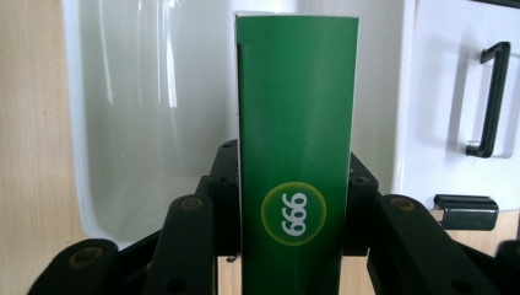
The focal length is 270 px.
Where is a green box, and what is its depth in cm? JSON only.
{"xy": [294, 49], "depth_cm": 6.3}
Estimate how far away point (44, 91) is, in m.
0.239
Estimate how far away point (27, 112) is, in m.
0.239
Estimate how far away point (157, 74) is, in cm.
24.7
